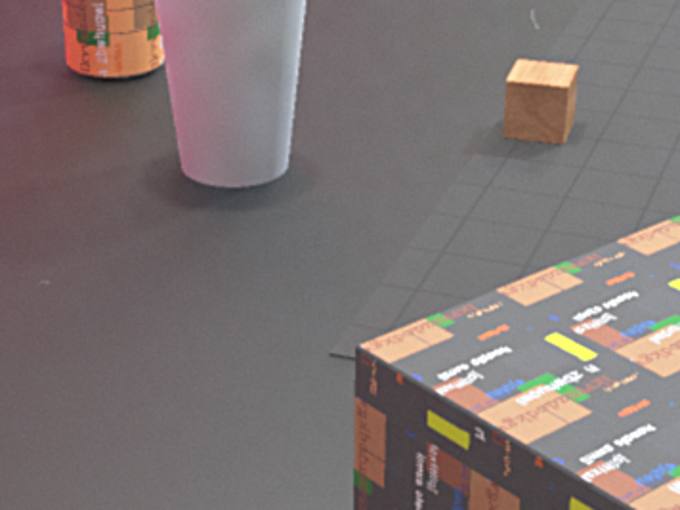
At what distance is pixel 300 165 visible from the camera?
841mm

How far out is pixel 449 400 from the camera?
0.492 meters

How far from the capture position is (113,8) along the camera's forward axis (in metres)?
0.918

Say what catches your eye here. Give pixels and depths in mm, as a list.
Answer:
- cup (232, 54): 780 mm
- block (539, 102): 857 mm

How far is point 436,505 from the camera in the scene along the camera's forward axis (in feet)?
1.676

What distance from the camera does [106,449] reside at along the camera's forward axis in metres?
0.614

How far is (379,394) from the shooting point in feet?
1.698

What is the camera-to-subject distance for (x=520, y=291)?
21.74 inches

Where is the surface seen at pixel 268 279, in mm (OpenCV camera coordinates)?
(-30, 11, 732)

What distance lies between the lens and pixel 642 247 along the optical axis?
0.581 meters
